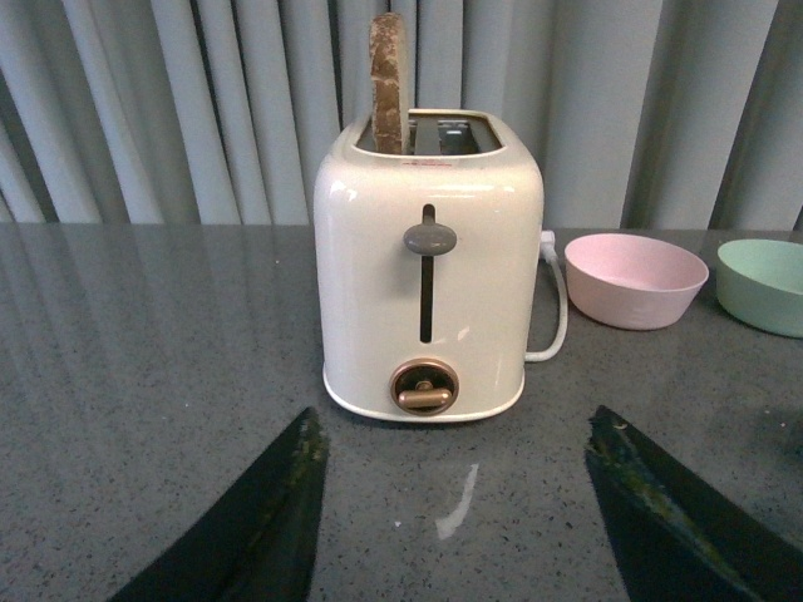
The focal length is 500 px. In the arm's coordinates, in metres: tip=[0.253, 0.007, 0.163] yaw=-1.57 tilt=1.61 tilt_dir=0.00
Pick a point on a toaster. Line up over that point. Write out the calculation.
Toaster: at (428, 232)
Where the gripper would land: below the picture
Error right in the picture ≈ 0.005 m
Error up in the picture ≈ 0.141 m
Picture right, in the arm's axes = (cos(yaw), sin(yaw)) = (cos(-1.57), sin(-1.57)) = (0.001, -1.000)
Picture up, in the arm's axes = (-sin(yaw), cos(yaw)) = (1.000, 0.001)
Move = error right × picture right + error up × picture up = 0.005 × (0.001, -1.000) + 0.141 × (1.000, 0.001) = (0.141, -0.005) m
Target = tip + move = (0.253, 0.007) + (0.141, -0.005) = (0.394, 0.002) m
Distance to move = √(0.141² + (-0.005)²) = 0.141 m
Lined up already (within 0.02 m)? 0.141 ≥ 0.02, so no
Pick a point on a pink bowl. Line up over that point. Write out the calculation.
Pink bowl: at (650, 297)
Where the gripper would land: below the picture
Error right in the picture ≈ 0.191 m
Error up in the picture ≈ 0.269 m
Picture right, in the arm's axes = (cos(yaw), sin(yaw)) = (cos(-1.57), sin(-1.57)) = (0.001, -1.000)
Picture up, in the arm's axes = (-sin(yaw), cos(yaw)) = (1.000, 0.001)
Move = error right × picture right + error up × picture up = 0.191 × (0.001, -1.000) + 0.269 × (1.000, 0.001) = (0.269, -0.191) m
Target = tip + move = (0.253, 0.007) + (0.269, -0.191) = (0.522, -0.184) m
Distance to move = √(0.269² + (-0.191)²) = 0.330 m
Lined up already (within 0.02 m)? 0.330 ≥ 0.02, so no
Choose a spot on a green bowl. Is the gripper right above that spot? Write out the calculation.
Green bowl: at (771, 291)
Where the gripper would land: below the picture
Error right in the picture ≈ 0.292 m
Error up in the picture ≈ 0.277 m
Picture right, in the arm's axes = (cos(yaw), sin(yaw)) = (cos(-1.57), sin(-1.57)) = (0.001, -1.000)
Picture up, in the arm's axes = (-sin(yaw), cos(yaw)) = (1.000, 0.001)
Move = error right × picture right + error up × picture up = 0.292 × (0.001, -1.000) + 0.277 × (1.000, 0.001) = (0.277, -0.292) m
Target = tip + move = (0.253, 0.007) + (0.277, -0.292) = (0.530, -0.285) m
Distance to move = √(0.277² + (-0.292)²) = 0.402 m
Lined up (within 0.02 m)? 0.402 ≥ 0.02, so no
